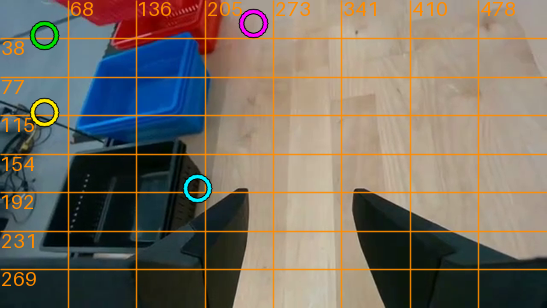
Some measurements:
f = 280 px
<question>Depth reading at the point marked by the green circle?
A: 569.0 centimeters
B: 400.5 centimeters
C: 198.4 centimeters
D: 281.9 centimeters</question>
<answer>D</answer>
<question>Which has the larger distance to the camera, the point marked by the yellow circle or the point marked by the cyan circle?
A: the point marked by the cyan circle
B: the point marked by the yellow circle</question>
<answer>B</answer>
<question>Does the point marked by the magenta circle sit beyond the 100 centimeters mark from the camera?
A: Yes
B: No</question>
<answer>B</answer>
